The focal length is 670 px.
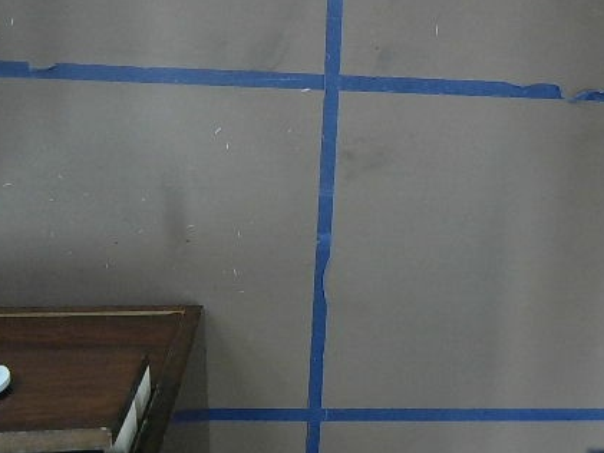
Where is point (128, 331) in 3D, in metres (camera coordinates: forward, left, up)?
(0.427, 0.110, -0.067)

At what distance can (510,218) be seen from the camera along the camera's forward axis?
0.457 m

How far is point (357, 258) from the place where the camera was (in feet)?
1.508

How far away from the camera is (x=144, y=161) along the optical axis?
1.436 feet

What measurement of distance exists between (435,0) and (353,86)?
0.074 m

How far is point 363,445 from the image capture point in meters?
0.495

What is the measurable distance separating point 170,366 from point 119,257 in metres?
0.103

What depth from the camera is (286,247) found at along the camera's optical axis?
17.94 inches

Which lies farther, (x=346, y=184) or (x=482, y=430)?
(x=482, y=430)

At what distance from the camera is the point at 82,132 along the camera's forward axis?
432 mm

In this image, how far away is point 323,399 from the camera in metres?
0.485

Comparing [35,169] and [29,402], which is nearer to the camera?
[29,402]

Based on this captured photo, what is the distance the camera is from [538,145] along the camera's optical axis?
0.445m

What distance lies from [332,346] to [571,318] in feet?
0.575

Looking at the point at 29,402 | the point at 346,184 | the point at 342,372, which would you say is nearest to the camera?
the point at 29,402

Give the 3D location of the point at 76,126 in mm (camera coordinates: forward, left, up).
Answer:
(431, 144, 64)

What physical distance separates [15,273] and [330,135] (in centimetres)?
23.0

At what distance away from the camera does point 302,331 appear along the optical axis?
0.471 metres

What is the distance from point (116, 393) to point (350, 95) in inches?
9.04

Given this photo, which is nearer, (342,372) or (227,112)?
(227,112)

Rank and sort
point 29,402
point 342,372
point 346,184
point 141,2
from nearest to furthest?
point 29,402
point 141,2
point 346,184
point 342,372

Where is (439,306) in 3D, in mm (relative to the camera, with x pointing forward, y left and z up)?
(471, -98, -57)

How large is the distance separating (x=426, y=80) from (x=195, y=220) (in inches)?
7.00
